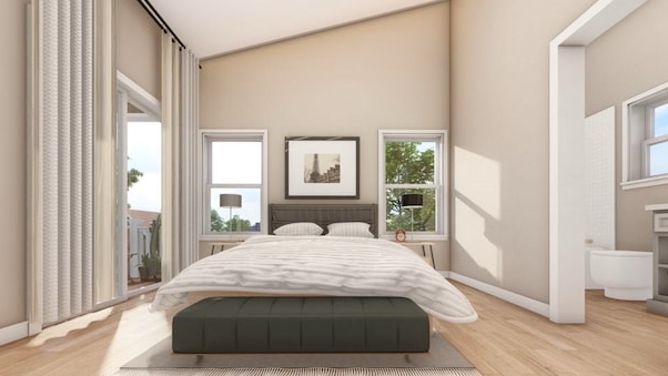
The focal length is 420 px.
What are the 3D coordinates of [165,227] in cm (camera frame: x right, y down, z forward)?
(-184, 44, 459)

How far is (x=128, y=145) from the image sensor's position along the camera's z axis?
13.8 feet

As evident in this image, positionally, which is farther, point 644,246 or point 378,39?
point 378,39

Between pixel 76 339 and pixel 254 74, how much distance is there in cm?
395

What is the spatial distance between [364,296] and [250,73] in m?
4.16

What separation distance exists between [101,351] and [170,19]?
3.54m

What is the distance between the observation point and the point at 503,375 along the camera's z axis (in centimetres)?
200

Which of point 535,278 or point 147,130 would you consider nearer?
point 535,278

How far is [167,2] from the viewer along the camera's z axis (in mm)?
4256

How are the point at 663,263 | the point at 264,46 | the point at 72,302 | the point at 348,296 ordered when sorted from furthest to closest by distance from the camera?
the point at 264,46 > the point at 663,263 > the point at 72,302 > the point at 348,296

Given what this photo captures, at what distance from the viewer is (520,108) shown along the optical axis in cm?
374

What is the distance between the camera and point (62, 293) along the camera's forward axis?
2941mm

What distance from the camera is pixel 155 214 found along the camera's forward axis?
15.7 ft

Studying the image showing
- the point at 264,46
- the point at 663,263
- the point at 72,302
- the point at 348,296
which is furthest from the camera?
the point at 264,46

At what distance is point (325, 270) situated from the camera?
2.32 m

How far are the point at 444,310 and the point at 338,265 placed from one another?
610 millimetres

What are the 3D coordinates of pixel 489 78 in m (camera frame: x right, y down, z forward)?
(1.64, -1.15, 4.40)

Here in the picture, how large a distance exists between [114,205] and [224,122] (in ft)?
7.62

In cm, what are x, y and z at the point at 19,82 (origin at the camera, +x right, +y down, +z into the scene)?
(-204, -68, 272)

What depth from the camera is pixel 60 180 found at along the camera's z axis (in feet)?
9.67

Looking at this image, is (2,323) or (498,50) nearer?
(2,323)

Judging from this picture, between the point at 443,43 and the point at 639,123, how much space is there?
252cm

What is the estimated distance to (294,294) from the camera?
7.76 feet
